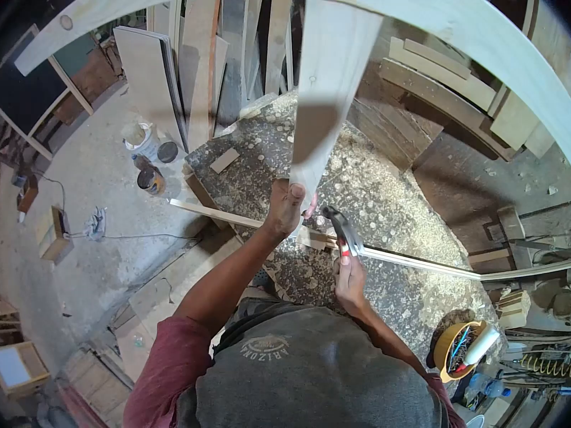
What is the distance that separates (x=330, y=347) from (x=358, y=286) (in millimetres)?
175

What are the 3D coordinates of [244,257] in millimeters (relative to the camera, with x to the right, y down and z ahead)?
(-62, 67, 331)

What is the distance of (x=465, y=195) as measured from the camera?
765 mm

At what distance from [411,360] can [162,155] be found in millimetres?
1467

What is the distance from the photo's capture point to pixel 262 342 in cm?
22.0

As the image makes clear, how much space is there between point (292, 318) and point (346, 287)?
124 mm

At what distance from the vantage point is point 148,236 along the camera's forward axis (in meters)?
1.084

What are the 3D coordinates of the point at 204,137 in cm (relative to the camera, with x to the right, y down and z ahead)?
(-36.8, -34.9, 92.5)

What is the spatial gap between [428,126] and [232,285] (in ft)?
2.945

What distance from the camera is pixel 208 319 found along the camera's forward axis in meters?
0.295

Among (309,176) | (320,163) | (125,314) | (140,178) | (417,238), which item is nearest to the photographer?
(320,163)

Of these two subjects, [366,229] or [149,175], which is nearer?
[366,229]

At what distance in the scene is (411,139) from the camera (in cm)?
84.8

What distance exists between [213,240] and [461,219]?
4.655ft

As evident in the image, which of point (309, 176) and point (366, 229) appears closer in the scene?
point (309, 176)

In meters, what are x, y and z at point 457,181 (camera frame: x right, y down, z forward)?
(0.772, -0.147, 0.772)

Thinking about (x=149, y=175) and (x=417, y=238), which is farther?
(x=149, y=175)

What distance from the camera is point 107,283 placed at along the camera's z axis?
0.953m

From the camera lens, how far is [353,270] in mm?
389

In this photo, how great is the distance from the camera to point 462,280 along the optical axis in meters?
0.608

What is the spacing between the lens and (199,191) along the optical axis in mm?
859

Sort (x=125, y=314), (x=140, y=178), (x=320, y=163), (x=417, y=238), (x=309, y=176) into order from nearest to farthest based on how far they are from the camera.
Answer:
1. (x=320, y=163)
2. (x=309, y=176)
3. (x=417, y=238)
4. (x=140, y=178)
5. (x=125, y=314)

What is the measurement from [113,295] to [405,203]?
4.939ft
